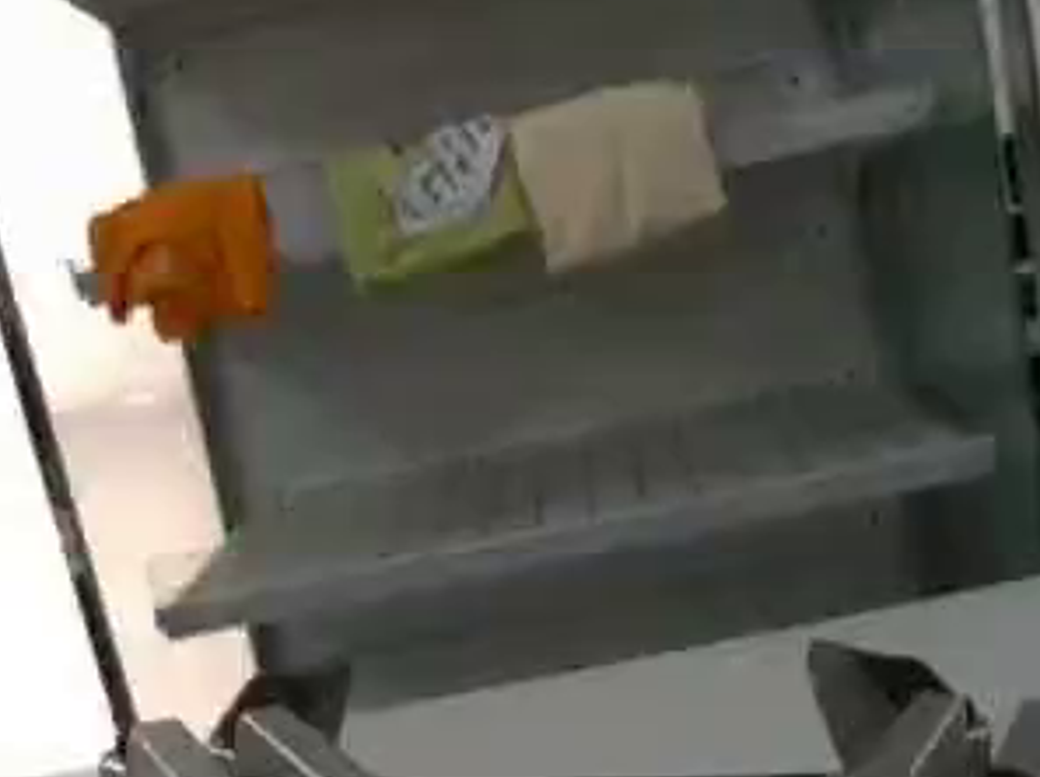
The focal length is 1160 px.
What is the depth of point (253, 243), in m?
1.173
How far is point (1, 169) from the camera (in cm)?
174.8
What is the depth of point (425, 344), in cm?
156.0
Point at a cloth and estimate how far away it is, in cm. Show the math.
Location: (611, 152)
Opposite edges: (530, 197), (708, 144)
Apparent span = sqrt((708 - 530)**2 + (197 - 144)**2) = 186 px
Physical span ~ 18.4 cm
Depth = focal length * physical span / apparent span = 1160 * 18.4 / 186 = 114.8 cm
